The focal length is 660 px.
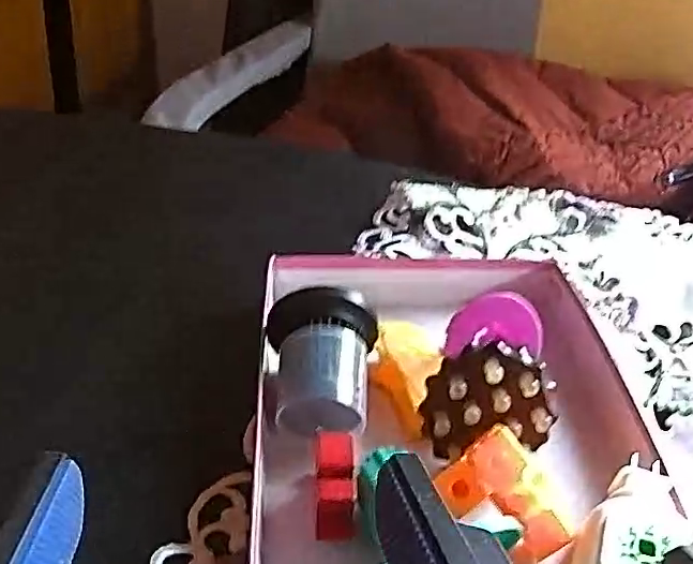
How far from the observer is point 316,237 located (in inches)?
19.21

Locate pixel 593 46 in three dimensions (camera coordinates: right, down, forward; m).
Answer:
(0.404, -0.366, 0.951)

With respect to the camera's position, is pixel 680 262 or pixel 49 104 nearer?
pixel 680 262

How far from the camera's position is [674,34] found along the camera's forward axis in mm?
906

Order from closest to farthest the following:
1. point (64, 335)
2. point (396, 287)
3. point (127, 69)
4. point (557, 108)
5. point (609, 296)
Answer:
point (64, 335) → point (396, 287) → point (609, 296) → point (557, 108) → point (127, 69)

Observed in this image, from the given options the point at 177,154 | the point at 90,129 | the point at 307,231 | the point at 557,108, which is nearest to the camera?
the point at 307,231

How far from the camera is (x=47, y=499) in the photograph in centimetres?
8.6

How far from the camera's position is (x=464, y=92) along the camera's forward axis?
838 mm

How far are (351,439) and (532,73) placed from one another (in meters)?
0.775

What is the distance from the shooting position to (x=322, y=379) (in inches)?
11.82

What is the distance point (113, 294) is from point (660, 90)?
0.841 m

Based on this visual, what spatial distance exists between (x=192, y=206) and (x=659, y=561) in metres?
0.422

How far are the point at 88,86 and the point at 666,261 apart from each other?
1.152 meters

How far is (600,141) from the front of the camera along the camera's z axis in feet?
2.591

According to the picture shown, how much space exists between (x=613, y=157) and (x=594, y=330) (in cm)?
46.8

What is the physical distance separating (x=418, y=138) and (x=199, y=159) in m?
0.325

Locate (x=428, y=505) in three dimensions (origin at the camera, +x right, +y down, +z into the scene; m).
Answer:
(0.013, 0.033, 0.093)

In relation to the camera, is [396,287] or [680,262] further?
[680,262]

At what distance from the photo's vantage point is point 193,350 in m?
0.375

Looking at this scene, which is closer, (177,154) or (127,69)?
(177,154)

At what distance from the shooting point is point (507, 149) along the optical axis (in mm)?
743

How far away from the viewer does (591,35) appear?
94.8 centimetres

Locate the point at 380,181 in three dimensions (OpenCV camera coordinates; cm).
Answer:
(3.1, -8.7, 57.3)
